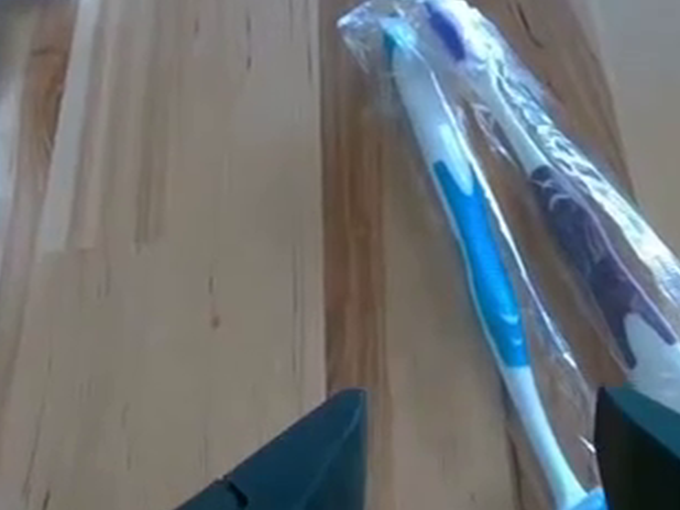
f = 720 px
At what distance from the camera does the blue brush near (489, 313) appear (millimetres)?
176 millimetres

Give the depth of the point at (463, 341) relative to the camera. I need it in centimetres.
18.2 centimetres

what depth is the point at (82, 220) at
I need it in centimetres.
22.7 centimetres

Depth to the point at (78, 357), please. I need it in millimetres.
205 millimetres

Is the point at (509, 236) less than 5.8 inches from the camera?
No

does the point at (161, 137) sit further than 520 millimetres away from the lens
No

